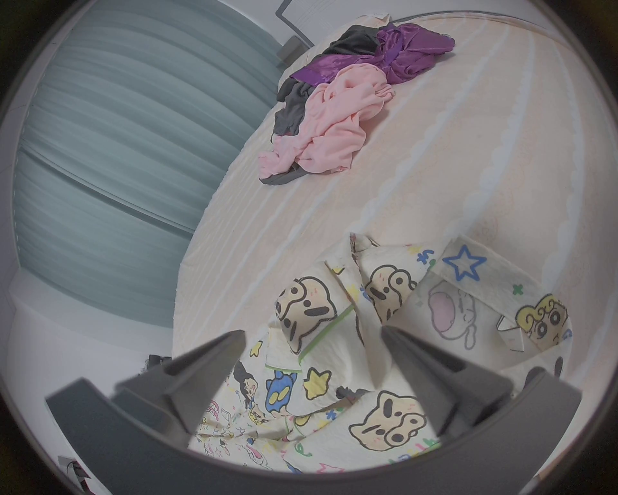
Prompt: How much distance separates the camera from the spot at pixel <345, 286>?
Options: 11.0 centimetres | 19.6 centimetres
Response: 11.0 centimetres

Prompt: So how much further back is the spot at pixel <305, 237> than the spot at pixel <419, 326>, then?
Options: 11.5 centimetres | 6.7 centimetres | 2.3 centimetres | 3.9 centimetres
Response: 11.5 centimetres

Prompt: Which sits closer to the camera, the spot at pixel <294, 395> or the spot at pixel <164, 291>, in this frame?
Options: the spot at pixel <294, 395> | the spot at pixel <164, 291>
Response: the spot at pixel <294, 395>

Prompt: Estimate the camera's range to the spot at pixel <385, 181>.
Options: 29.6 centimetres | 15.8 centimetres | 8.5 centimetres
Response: 15.8 centimetres

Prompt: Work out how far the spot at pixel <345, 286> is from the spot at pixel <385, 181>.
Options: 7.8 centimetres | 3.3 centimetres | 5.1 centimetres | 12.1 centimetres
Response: 12.1 centimetres

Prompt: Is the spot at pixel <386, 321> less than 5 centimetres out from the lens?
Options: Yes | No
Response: No

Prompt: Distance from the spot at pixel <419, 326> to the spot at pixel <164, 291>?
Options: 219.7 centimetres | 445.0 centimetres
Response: 219.7 centimetres

